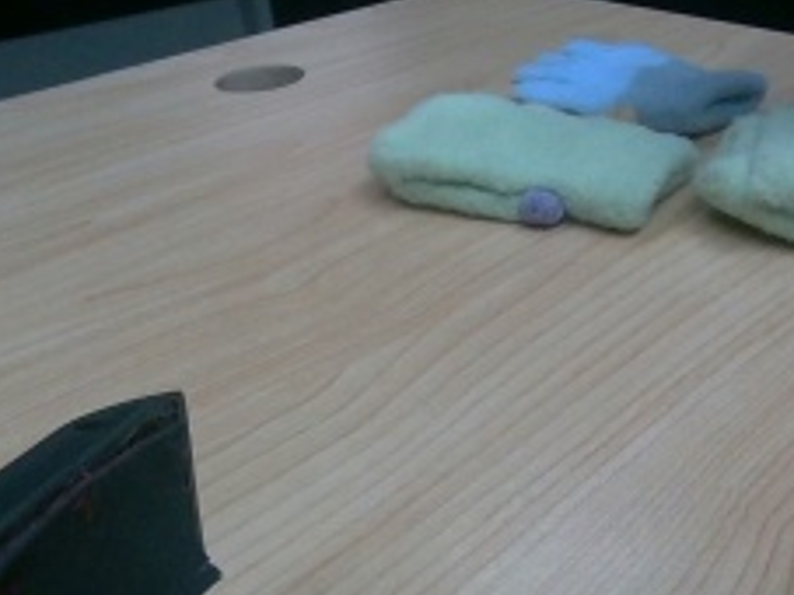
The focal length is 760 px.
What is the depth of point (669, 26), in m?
0.478
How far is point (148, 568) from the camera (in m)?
0.079
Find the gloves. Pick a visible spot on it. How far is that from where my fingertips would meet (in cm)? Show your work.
Where the fingertips would meet: at (561, 450), depth ≈ 11.4 cm
Gloves: at (526, 159), depth ≈ 27.5 cm
Ahead = object depth - fingertip depth = 27.5 - 11.4 = 16.1 cm
Right of the fingertips ≈ 0.1 cm
Down from the fingertips ≈ -9.4 cm
Total distance = sqrt(ahead^2 + right^2 + down^2) = sqrt(16.1^2 + 0.1^2 + (-9.4)^2) = 18.6 cm
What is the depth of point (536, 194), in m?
0.266
